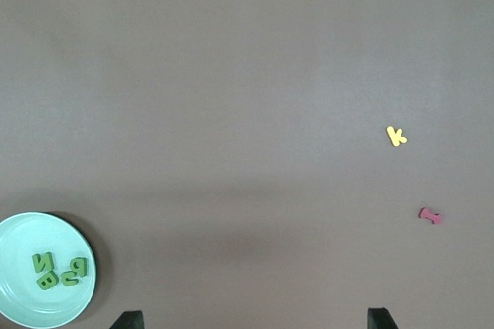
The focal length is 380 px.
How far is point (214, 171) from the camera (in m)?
0.614
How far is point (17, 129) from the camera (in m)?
0.628
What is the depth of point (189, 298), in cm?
63.8
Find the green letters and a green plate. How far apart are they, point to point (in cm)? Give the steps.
Green letters: pixel (47, 282), depth ≈ 63.3 cm
Green plate: pixel (9, 289), depth ≈ 64.3 cm
Gap in the image plane ≈ 7.3 cm
Depth gap = 64.3 − 63.3 = 1.0 cm
Straight-line distance = √(gap in the image plane² + depth gap²) = √(7.3² + 1.0²) = 7.4 cm
